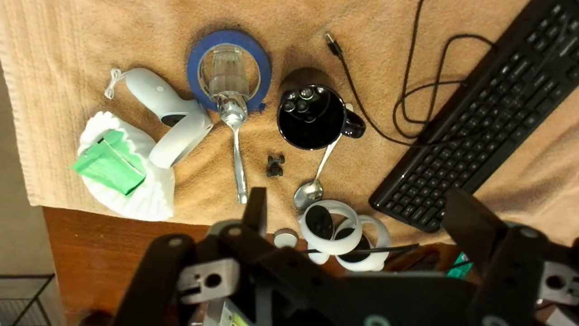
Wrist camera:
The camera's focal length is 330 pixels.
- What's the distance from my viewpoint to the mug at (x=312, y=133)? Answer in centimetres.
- Maybe 42.4 cm.
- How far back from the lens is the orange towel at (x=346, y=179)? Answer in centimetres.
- About 53.4 cm from the camera.
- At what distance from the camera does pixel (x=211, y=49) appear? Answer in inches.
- It's roughly 16.5 in from the lens.
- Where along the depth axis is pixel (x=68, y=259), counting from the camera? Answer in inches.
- I'd say 24.0 in.
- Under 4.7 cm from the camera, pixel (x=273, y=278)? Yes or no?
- no
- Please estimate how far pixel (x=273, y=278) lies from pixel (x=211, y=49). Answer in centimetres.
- Best guess: 38.8 cm.
